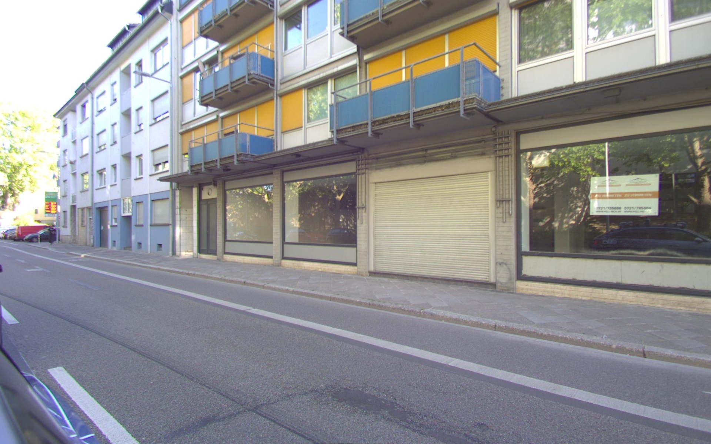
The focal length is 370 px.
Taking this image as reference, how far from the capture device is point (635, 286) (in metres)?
6.51

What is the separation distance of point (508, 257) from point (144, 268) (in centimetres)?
1419

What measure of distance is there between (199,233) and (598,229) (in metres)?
19.0

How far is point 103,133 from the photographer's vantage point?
2754 centimetres

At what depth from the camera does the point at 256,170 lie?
14.1 metres

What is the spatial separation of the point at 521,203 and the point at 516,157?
0.95 m

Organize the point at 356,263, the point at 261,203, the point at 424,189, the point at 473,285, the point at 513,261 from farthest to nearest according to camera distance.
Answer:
the point at 261,203, the point at 356,263, the point at 424,189, the point at 473,285, the point at 513,261

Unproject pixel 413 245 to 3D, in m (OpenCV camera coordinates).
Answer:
(1.65, 0.62, 9.54)

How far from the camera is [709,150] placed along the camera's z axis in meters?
7.92

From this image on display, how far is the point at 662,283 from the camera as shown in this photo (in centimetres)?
627

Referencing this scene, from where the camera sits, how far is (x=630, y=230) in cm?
1768

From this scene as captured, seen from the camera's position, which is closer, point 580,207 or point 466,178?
point 466,178

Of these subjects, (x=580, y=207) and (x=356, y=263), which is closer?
(x=356, y=263)

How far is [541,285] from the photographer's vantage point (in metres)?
7.48

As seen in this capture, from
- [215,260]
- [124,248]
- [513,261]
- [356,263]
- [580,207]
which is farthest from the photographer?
[124,248]

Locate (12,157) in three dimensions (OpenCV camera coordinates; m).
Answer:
(-64.35, -11.76, 70.52)

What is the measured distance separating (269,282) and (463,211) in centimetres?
545

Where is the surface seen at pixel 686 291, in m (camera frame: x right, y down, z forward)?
(5.53, 1.12, 6.06)

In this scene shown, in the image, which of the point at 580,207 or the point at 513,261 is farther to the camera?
the point at 580,207

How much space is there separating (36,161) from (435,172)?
298ft

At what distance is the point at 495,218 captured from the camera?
8.15 m

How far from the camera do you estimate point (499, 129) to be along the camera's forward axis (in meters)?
8.00

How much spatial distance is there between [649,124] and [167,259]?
18.1 metres
